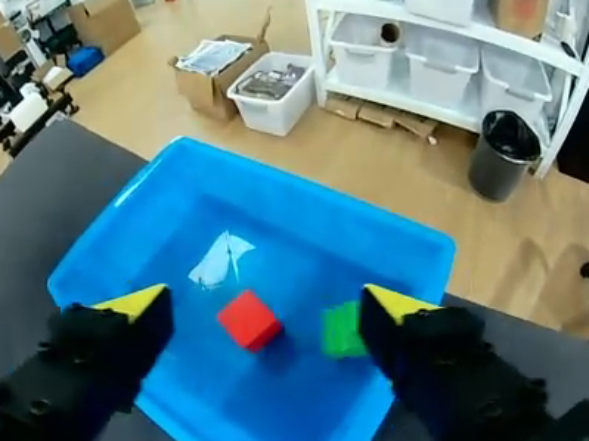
**Which has more distance from the camera: point (450, 221) or point (124, 280)?**
Point (450, 221)

**How far do you reckon point (124, 280) is from point (148, 298)?**
7.3 inches

**Tell me the distance between the camera and point (148, 298).**
3.5 inches

**Point (126, 158) or point (276, 201): which one is farther away from the camera?**
Point (126, 158)

**Which has more distance from the camera: point (96, 295) or point (489, 177)?**
Point (489, 177)

